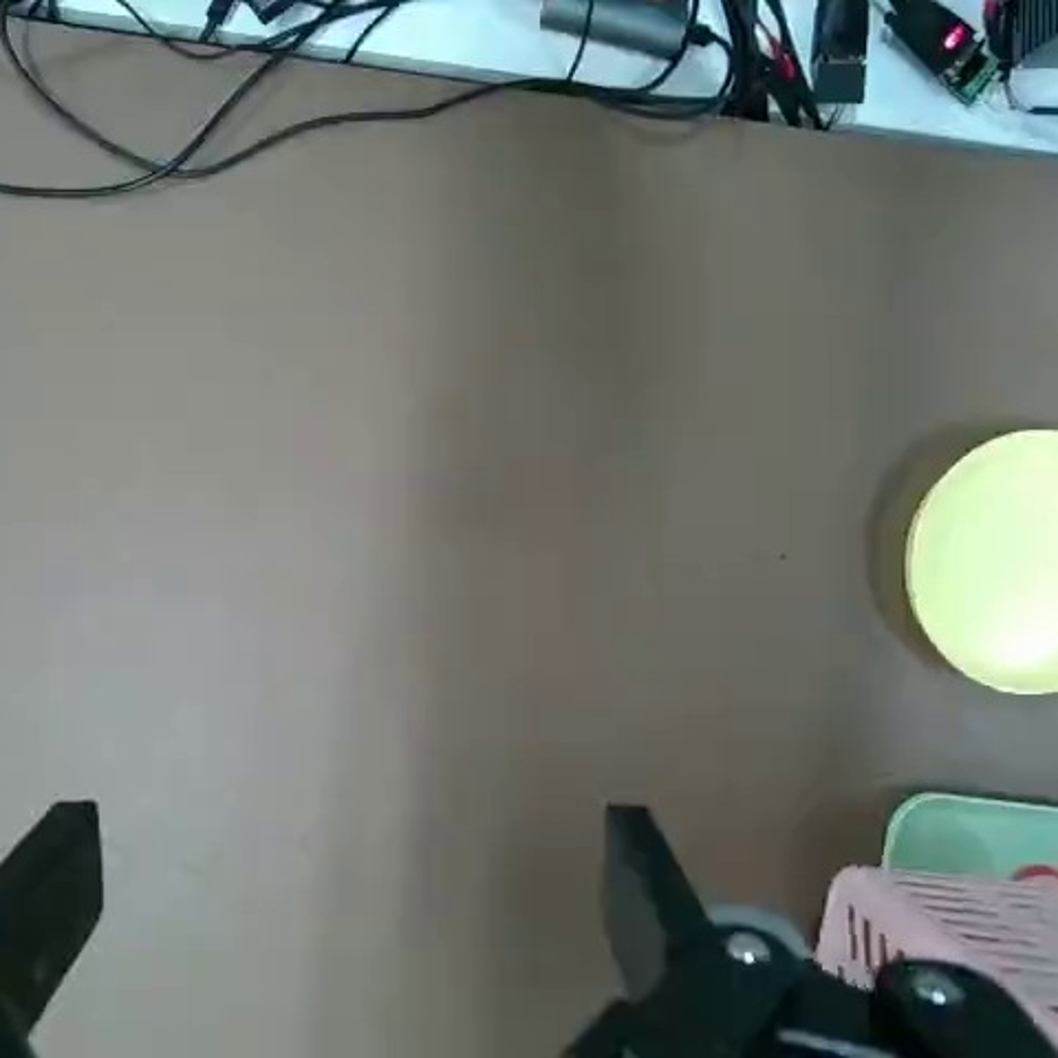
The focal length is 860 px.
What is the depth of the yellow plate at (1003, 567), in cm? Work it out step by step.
Actual size ≈ 17.9 cm
Opposite edges: (1005, 437), (1005, 691)
Size in the image = 691 - 437 = 254 px
Depth = focal length * actual size / size in the image = 860 * 17.9 / 254 = 60.6 cm
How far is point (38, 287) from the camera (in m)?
0.570
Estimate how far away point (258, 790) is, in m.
0.588
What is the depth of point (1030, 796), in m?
0.619
